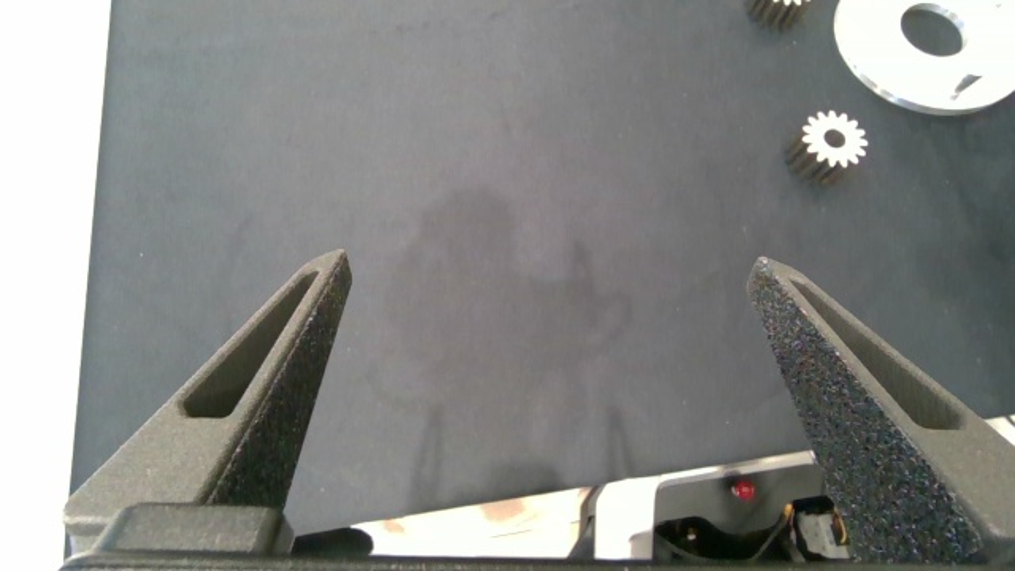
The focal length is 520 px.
Tell me the distance between the camera and the silvery toothed gear at x=827, y=149.
33.4 cm.
will need to grip the silvery toothed gear at x=827, y=149, how wide is it
3.6 cm.
